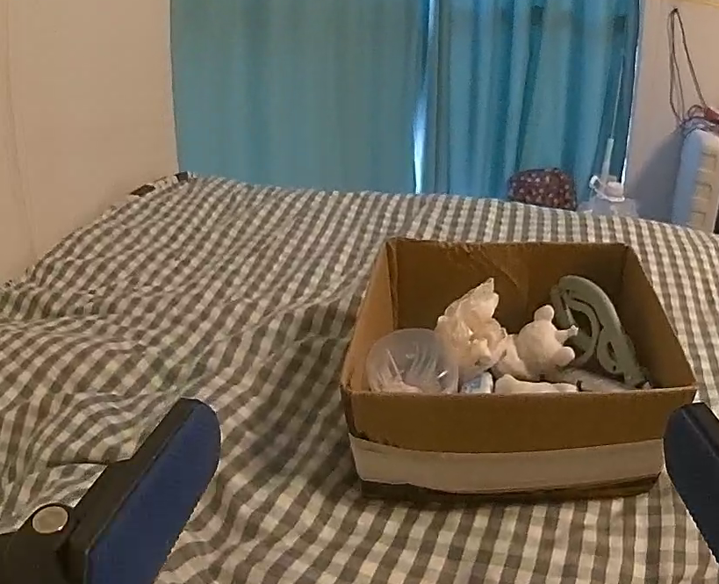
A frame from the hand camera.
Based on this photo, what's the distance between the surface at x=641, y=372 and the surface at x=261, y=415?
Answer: About 11.4 inches
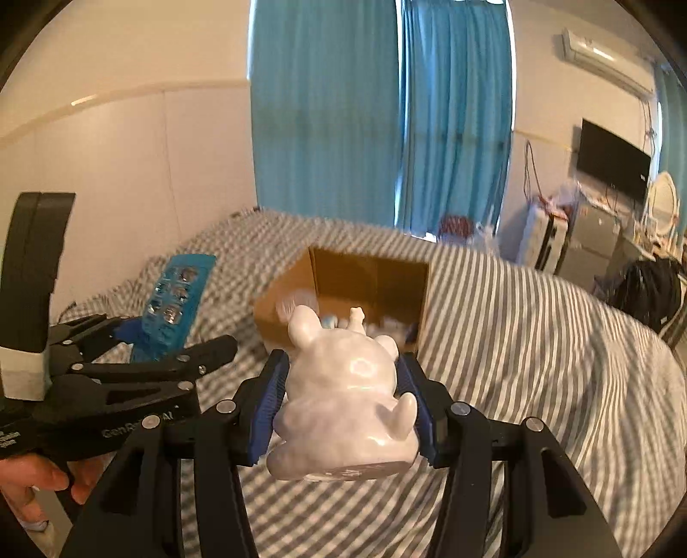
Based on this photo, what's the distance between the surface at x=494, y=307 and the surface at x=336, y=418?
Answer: About 19.5 inches
